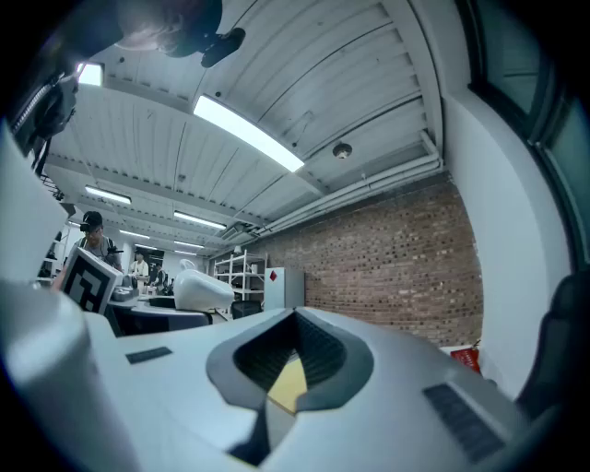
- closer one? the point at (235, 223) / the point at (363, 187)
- The point at (363, 187)
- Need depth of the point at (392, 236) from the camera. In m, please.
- About 1.65 m
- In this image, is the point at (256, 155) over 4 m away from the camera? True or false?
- False
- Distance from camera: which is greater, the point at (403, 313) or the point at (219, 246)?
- The point at (219, 246)
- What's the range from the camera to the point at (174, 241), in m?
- About 3.94 m
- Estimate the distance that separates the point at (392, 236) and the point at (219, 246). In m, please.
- About 5.21 m
